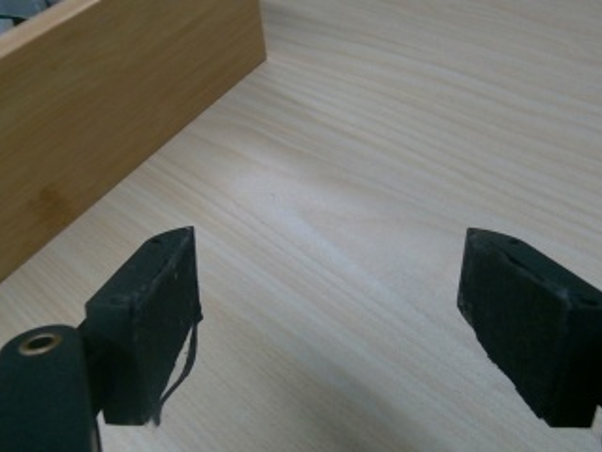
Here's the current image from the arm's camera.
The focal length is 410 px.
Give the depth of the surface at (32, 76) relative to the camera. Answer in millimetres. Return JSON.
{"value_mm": 142}
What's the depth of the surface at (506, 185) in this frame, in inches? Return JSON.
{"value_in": 7.2}
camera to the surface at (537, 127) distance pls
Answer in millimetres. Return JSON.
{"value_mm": 201}
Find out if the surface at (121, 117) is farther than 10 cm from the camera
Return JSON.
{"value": true}
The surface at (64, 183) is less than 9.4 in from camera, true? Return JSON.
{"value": true}
